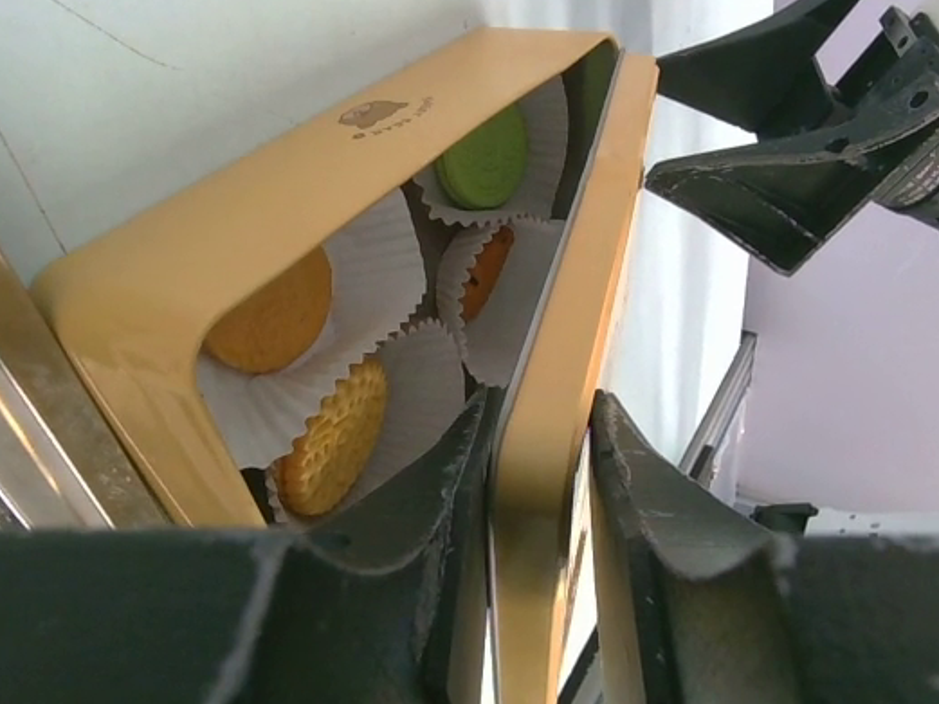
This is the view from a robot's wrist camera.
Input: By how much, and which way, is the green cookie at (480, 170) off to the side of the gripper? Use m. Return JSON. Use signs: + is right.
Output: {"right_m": -0.024}
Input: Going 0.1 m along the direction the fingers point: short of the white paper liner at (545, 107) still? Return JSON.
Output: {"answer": true}
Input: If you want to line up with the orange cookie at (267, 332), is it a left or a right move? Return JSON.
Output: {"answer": "left"}
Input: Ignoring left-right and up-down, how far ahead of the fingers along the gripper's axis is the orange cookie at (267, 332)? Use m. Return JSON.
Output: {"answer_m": 0.039}
